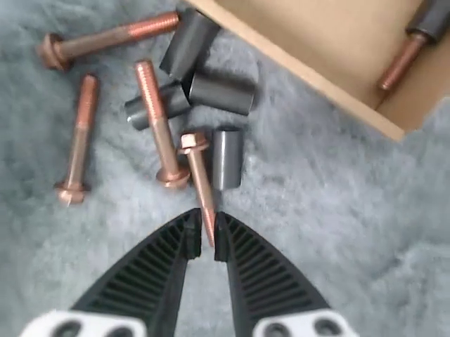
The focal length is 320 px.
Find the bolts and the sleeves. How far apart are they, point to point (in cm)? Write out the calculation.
Bolts: pixel (151, 119), depth: about 17.1 cm
Sleeves: pixel (226, 158), depth: about 18.7 cm
Difference in the image plane: about 4.5 cm
Depth difference = 18.7 - 17.1 = 1.6 cm
Total distance = sqrt(difference in the image plane^2 + depth difference^2) = sqrt(4.5^2 + 1.6^2) = 4.8 cm
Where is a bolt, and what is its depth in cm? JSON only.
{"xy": [199, 172], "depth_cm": 18.9}
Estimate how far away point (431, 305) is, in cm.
22.2
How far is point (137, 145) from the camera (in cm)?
19.6
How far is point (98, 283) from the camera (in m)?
0.09
